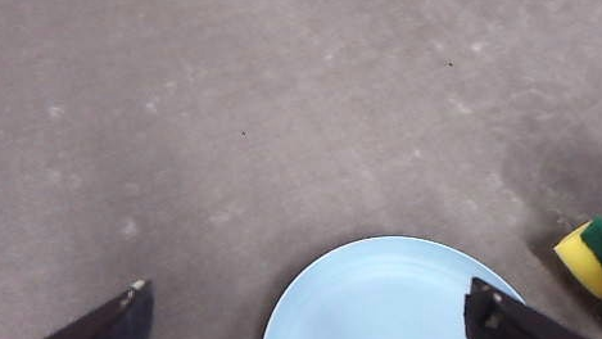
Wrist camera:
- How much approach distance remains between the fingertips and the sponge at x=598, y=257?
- Estimated 26.7 centimeters.
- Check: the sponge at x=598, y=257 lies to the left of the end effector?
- No.
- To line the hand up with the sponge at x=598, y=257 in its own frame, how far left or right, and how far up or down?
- Shift 21.1 centimeters to the right and 13.0 centimeters down.
